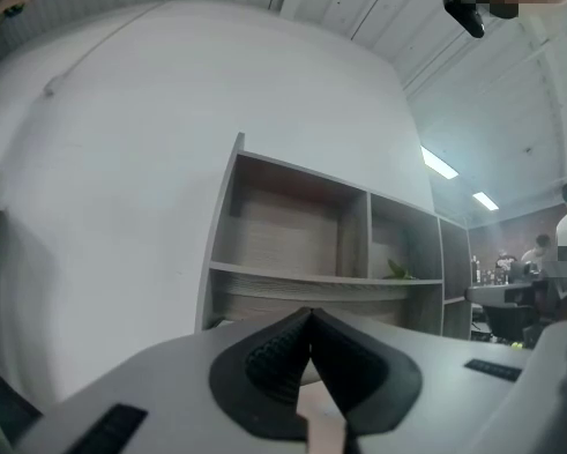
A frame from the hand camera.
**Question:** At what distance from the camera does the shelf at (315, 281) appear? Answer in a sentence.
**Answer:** The shelf at (315, 281) has a depth from the camera of 0.302 m.

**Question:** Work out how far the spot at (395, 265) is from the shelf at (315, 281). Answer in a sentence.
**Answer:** distance from the spot at (395, 265) to the shelf at (315, 281) is roughly 0.304 m

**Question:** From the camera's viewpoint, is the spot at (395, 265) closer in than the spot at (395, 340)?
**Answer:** No.

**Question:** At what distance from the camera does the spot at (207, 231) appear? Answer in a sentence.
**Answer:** By my estimate, the spot at (207, 231) is 0.413 m from the camera.

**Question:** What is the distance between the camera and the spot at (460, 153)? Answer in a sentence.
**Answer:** The z-distance from the camera to the spot at (460, 153) is 1.706 m.

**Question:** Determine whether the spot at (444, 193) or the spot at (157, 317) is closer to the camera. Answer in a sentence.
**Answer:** Comparing how far the spot at (444, 193) and the spot at (157, 317) are from the camera, the nearer is the spot at (157, 317).

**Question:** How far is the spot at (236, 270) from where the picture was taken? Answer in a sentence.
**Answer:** From where the picture was taken, the spot at (236, 270) is about 0.275 m away.

